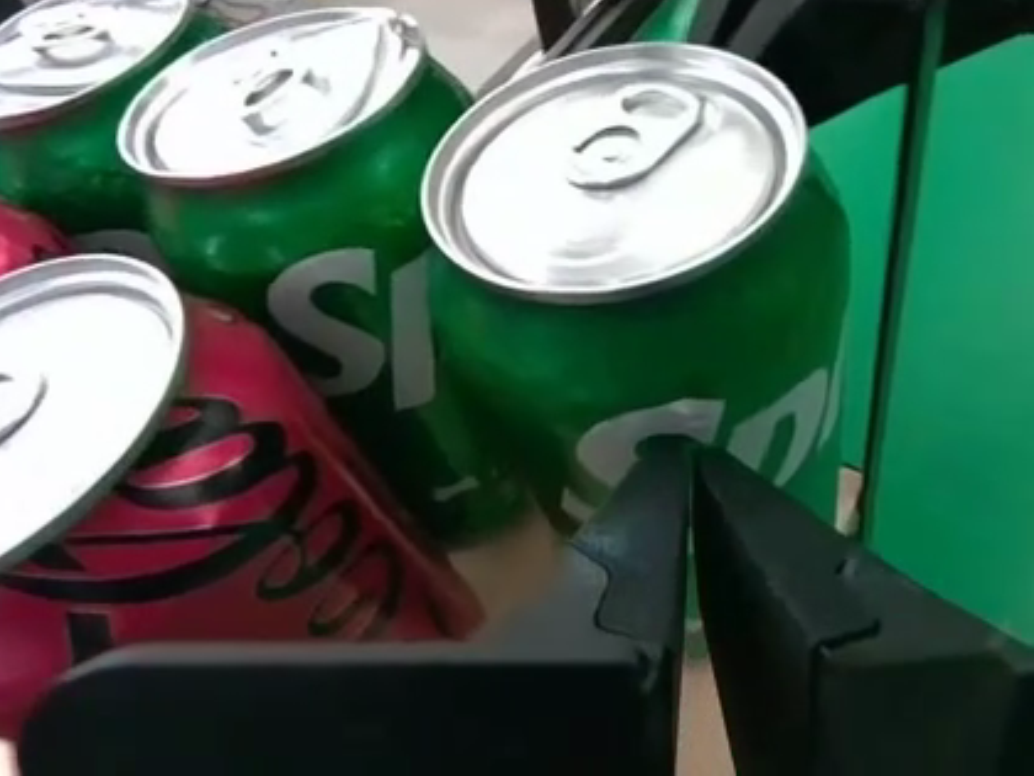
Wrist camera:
Query: Please check if the green Sprite can near [638, 222]'s width goes beyond 3.9 centimetres. Reply YES or NO.
Result: YES
Query: Between the green Sprite can near [638, 222] and the red can near [102, 491], how far is it, in centimeters? Round it.
Result: About 7 centimetres, straight-line.
